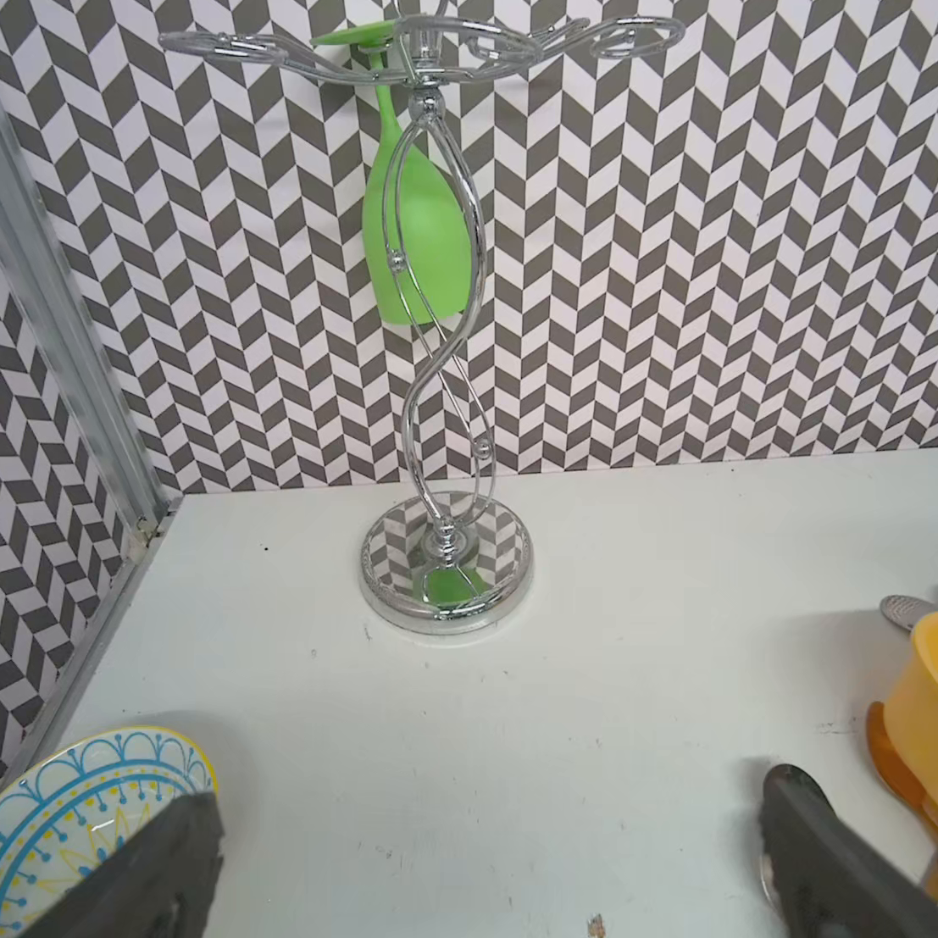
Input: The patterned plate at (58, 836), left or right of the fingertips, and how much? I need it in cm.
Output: 21.5 centimetres left.
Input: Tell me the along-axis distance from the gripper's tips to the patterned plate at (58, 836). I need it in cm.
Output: 12.7 centimetres or so.
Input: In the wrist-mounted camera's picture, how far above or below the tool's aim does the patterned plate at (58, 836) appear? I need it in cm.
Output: That's 20.4 centimetres down, gripper frame.
